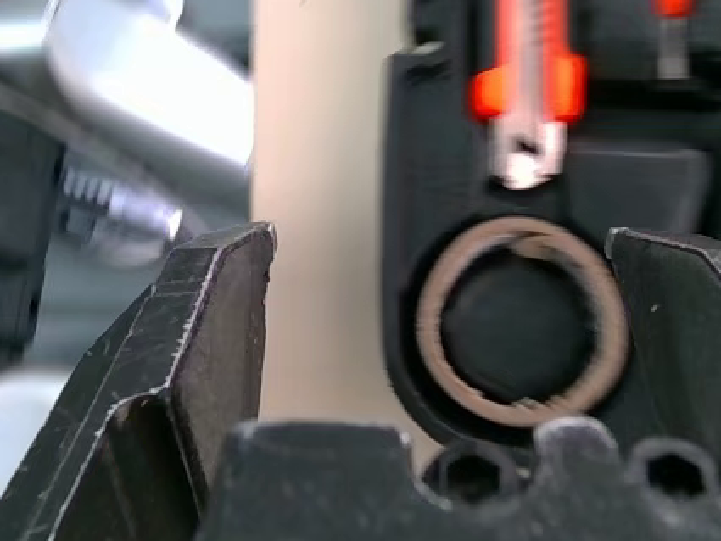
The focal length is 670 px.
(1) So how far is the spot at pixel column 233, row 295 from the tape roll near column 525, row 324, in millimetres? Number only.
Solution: 103
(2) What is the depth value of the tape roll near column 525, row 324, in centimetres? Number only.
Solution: 16.7
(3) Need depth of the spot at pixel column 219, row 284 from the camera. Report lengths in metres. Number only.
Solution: 0.077
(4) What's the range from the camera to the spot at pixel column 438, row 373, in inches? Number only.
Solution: 6.4
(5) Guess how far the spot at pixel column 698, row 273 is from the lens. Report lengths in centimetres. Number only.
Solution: 7.7
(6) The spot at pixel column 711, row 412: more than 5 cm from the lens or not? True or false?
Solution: true
